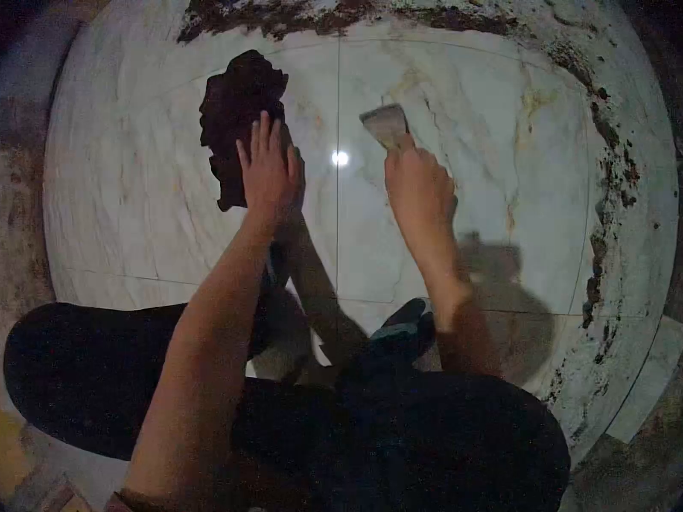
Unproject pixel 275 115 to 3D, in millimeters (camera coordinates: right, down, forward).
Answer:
(-111, -243, 393)

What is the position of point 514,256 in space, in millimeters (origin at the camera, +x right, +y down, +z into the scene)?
(308, -7, 395)

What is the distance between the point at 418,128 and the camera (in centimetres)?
38.6

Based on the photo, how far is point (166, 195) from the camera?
50.4cm

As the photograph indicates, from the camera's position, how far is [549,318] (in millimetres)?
400

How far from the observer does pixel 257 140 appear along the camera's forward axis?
0.391m

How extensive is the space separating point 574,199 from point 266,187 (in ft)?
1.851

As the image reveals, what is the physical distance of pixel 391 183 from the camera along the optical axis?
1.030 ft

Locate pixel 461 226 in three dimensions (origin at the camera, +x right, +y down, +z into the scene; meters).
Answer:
(0.200, -0.053, 0.406)

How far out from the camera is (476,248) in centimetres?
40.7

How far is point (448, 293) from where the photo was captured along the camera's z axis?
270mm

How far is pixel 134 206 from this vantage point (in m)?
0.526

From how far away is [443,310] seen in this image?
0.271m

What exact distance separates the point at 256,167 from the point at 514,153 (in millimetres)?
438
